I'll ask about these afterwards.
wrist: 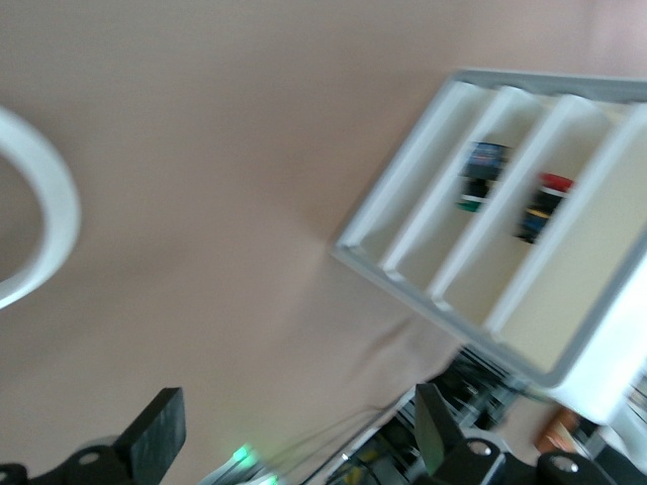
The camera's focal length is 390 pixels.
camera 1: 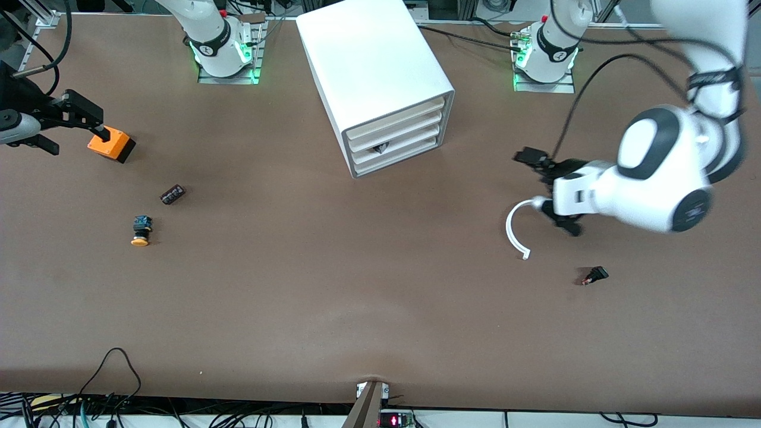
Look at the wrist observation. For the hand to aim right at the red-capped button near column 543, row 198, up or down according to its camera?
Up.
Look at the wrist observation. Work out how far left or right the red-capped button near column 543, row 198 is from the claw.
Right: 25.0 cm.
